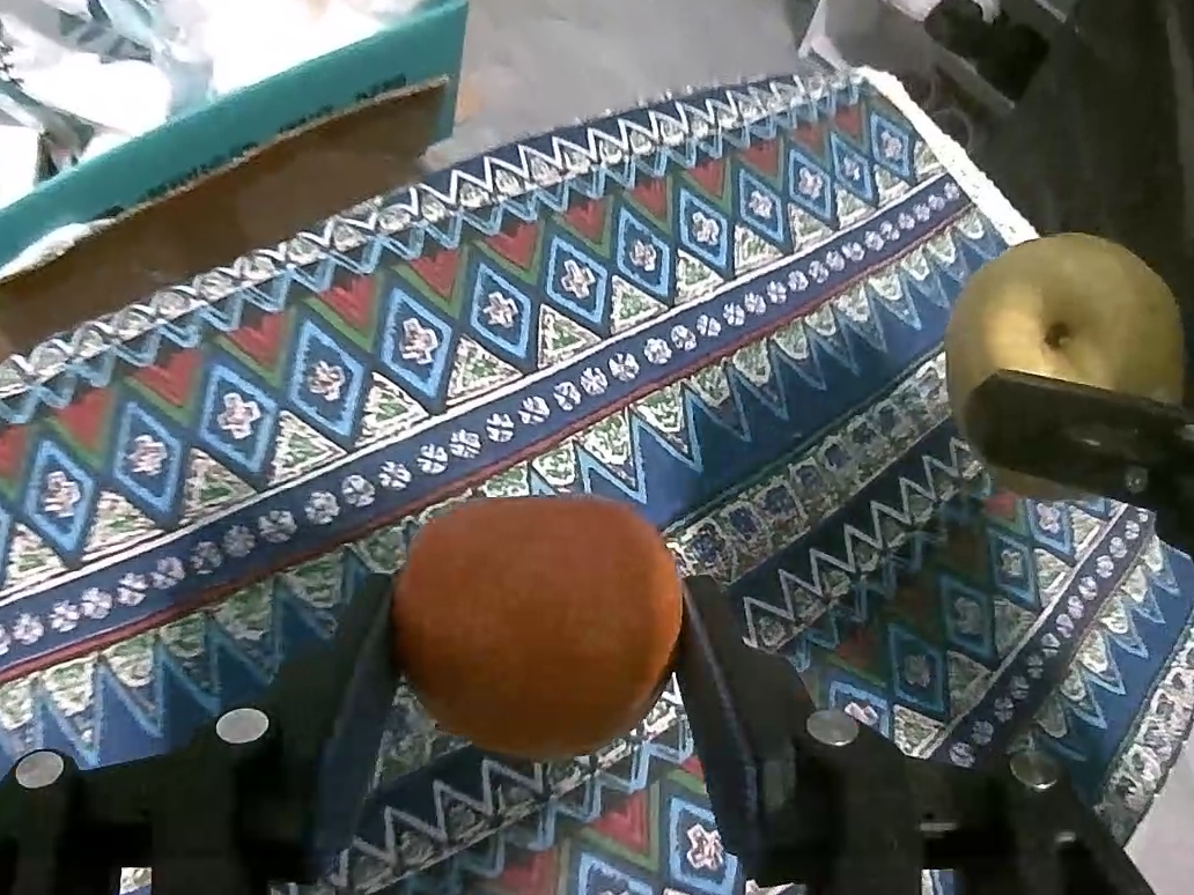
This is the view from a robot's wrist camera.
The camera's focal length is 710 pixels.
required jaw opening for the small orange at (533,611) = 4 cm
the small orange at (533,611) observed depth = 10 cm
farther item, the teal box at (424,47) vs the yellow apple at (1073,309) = the teal box
